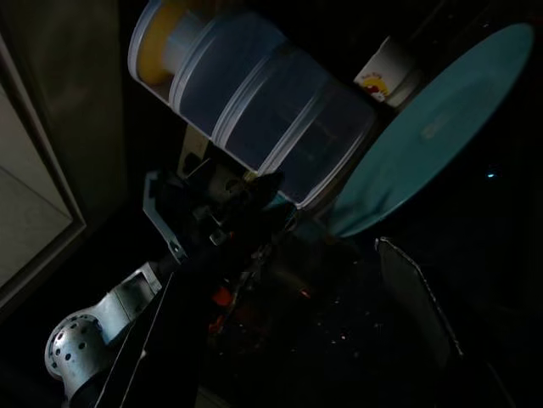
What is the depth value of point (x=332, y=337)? 28.6 cm
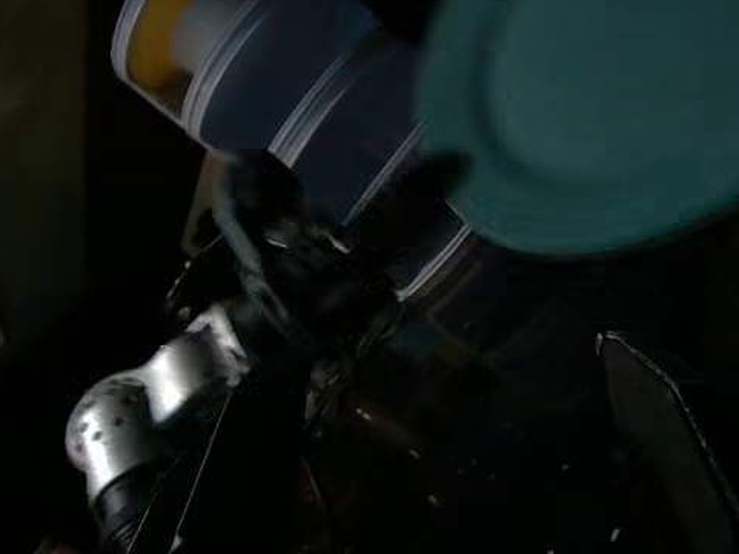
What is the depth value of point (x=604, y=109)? 25.1 cm
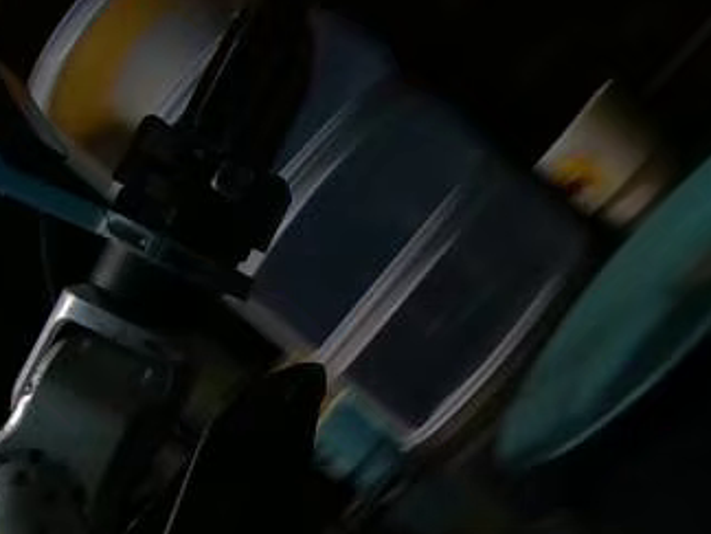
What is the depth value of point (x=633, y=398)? 32.1 cm
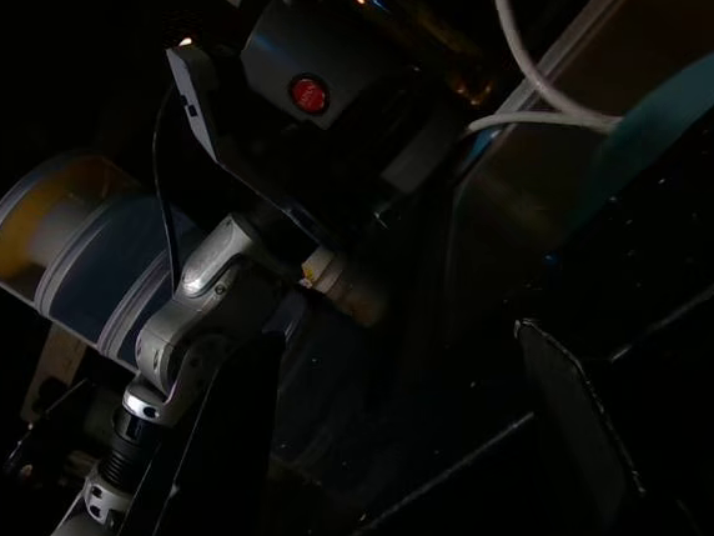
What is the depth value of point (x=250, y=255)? 30.6 cm
